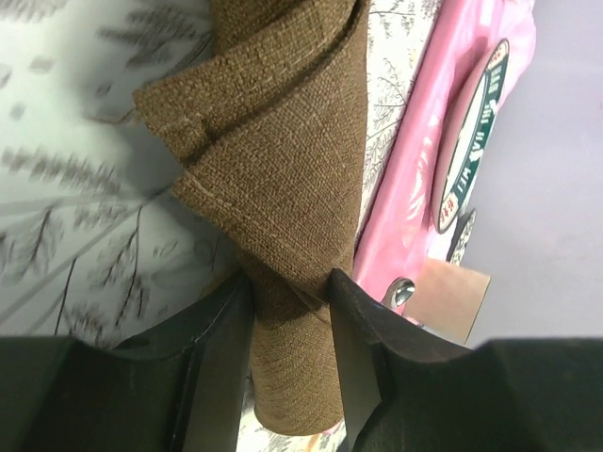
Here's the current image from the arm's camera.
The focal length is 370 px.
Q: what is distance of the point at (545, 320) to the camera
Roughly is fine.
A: roughly 0.78 meters
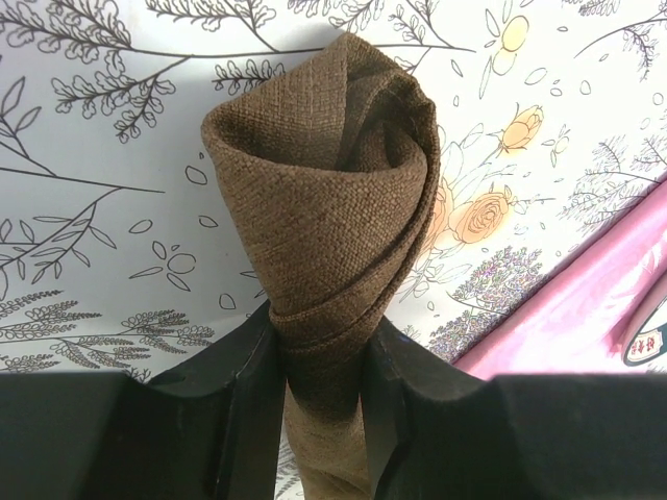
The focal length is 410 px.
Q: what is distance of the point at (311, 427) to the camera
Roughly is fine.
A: roughly 0.14 meters
